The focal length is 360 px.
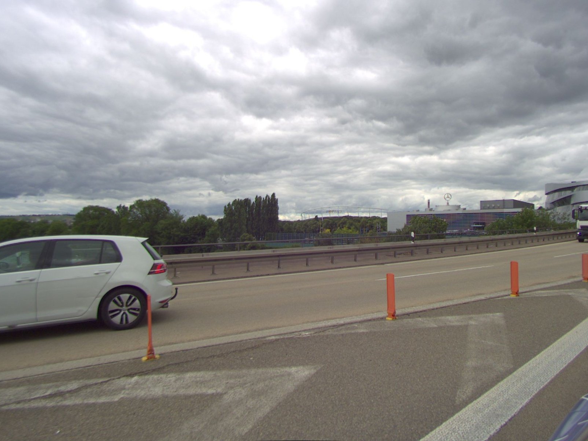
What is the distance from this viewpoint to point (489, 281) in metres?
9.27

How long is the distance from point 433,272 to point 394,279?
6.93ft

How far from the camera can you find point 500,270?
11474 mm

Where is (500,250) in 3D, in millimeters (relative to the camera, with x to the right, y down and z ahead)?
(11861, 1676, 20731)

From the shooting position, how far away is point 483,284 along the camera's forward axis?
8.74 meters

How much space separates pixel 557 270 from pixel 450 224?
69.1 meters

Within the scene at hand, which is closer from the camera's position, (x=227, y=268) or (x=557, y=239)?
(x=227, y=268)

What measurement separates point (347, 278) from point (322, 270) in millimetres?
2908

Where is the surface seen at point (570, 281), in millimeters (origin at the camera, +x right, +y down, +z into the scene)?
(6707, 1425, 8731)

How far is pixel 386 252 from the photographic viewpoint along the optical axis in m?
18.9

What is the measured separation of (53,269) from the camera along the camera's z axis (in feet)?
17.2

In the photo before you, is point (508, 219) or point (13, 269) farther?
point (508, 219)

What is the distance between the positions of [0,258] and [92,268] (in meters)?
1.12

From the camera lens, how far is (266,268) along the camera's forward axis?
14.3m

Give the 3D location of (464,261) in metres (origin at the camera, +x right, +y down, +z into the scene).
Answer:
(7.23, 1.66, 15.31)

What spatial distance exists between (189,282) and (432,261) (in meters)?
10.4

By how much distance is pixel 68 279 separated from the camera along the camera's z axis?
5241 millimetres

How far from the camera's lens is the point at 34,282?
5.08 m

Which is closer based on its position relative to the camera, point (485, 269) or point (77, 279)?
point (77, 279)

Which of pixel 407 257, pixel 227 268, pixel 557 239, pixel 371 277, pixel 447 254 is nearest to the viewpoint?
pixel 371 277

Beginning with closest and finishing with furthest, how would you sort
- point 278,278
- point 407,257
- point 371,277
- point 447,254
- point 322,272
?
point 371,277
point 278,278
point 322,272
point 407,257
point 447,254

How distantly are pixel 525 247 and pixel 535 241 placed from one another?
634 centimetres

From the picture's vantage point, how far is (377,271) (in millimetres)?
12866
